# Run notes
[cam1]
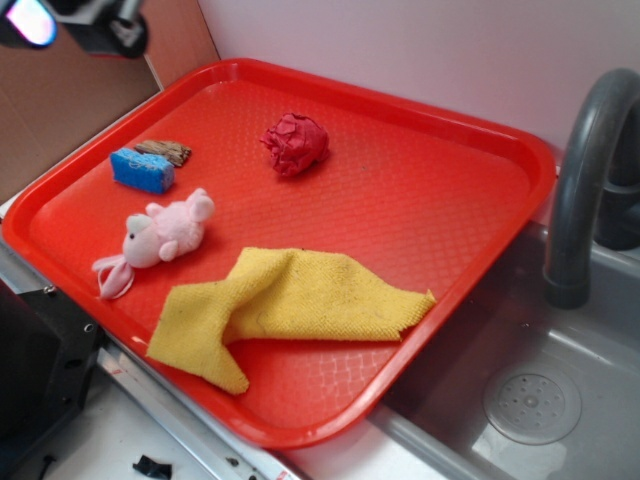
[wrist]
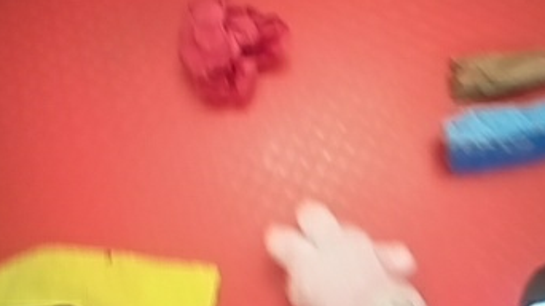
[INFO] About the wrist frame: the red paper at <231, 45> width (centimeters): 5.2
